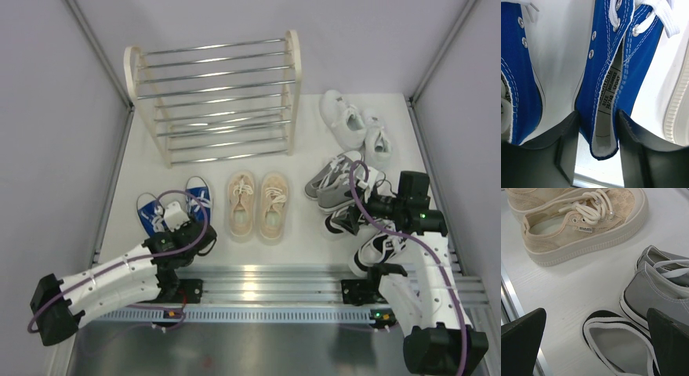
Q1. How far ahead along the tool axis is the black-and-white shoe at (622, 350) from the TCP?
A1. The black-and-white shoe at (622, 350) is 2.6 cm ahead.

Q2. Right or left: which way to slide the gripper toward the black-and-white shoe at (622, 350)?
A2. Right!

